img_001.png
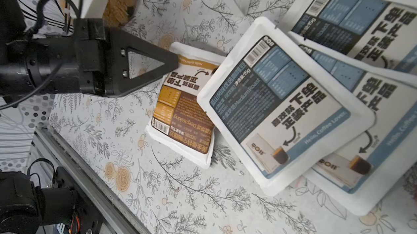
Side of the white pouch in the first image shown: right.
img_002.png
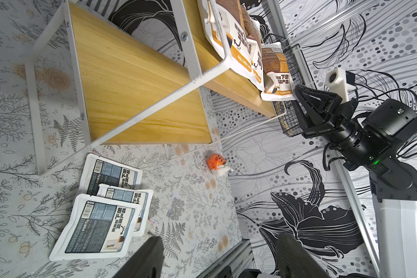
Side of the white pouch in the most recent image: left.
